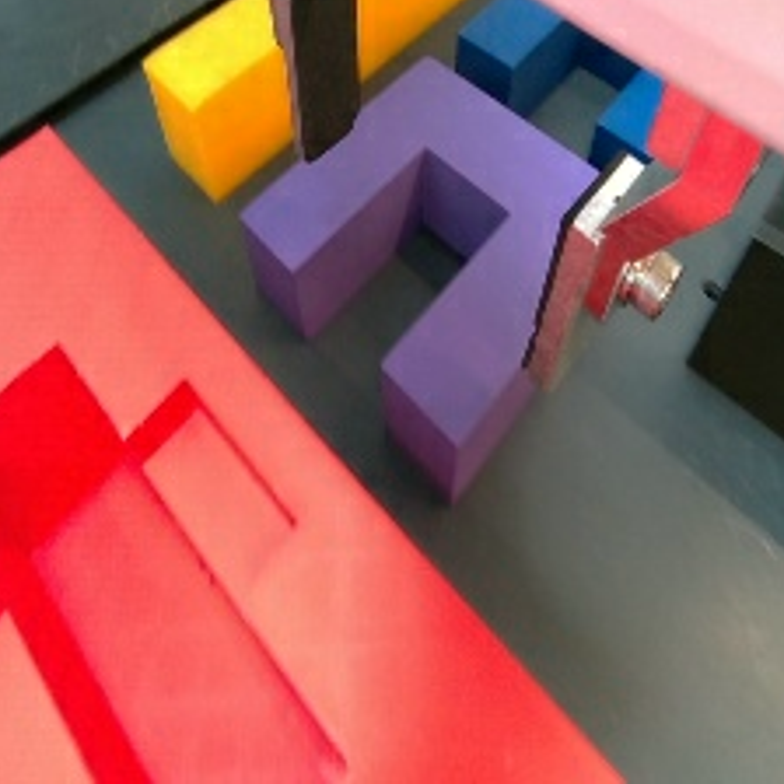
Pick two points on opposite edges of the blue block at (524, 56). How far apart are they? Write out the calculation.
True size ≈ 4.6 cm
Edges: (480, 16), (555, 84)
Apparent size = √((555 - 480)² + (84 - 16)²) = 101 px
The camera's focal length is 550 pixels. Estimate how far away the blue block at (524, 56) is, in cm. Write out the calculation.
Depth = focal length × true size / apparent size = 550 × 4.6 / 101 = 25.0 cm
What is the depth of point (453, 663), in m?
0.10
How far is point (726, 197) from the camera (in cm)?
8.1
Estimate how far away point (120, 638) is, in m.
0.15
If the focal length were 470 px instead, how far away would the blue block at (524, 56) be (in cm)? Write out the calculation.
Depth = focal length × true size / apparent size = 470 × 4.6 / 101 = 21.4 cm
